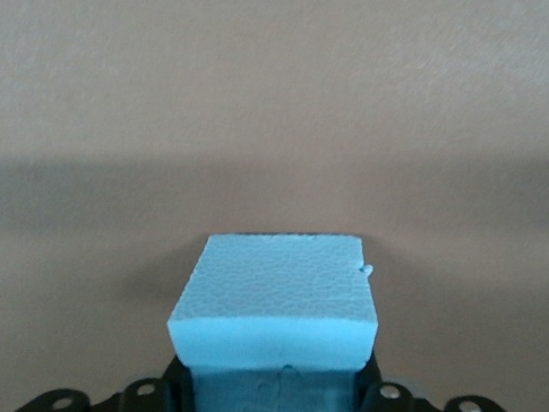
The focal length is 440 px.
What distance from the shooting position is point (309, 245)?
0.17 m

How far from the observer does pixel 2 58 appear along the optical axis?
6.78 inches

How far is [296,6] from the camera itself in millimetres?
159

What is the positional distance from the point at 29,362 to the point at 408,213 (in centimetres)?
17.1

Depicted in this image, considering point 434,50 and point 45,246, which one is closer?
point 434,50

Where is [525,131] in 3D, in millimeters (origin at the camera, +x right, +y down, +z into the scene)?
(96, -28, 160)

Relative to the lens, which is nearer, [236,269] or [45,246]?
[236,269]

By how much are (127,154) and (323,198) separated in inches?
3.07

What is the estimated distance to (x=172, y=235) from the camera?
17.9cm

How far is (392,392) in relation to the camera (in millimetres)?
114

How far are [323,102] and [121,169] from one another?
0.08 metres

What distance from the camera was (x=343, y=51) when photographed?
6.31 inches

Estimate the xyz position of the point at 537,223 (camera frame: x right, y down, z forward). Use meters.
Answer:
(0.104, 0.007, 0.166)

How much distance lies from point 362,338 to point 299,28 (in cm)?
11.1

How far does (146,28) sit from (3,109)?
0.06 metres

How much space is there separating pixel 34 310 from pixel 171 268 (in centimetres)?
6.2

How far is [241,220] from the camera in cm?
17.5

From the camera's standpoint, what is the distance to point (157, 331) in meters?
0.19

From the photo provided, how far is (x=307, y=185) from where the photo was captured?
0.558 ft

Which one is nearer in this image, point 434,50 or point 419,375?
point 434,50

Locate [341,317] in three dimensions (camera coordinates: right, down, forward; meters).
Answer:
(0.020, 0.033, 0.130)
